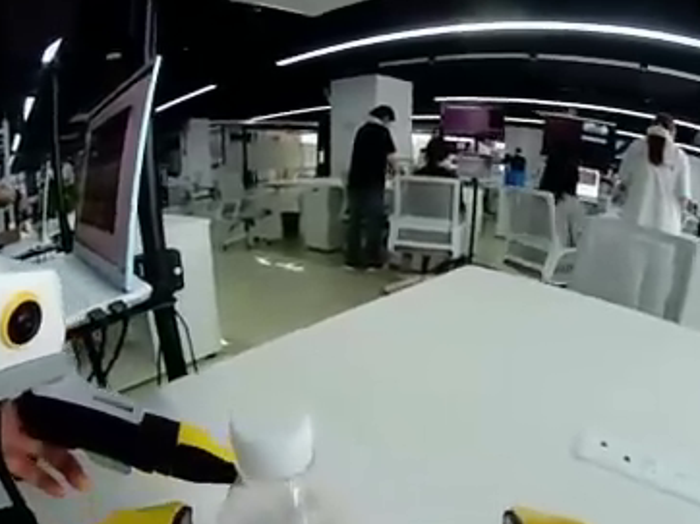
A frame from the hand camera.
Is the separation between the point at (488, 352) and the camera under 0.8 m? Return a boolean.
true

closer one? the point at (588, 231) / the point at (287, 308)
the point at (588, 231)

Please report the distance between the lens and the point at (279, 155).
5.40 m

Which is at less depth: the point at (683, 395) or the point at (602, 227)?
the point at (683, 395)

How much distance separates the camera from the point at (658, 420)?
0.39 m

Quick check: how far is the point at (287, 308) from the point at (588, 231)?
1.97 m

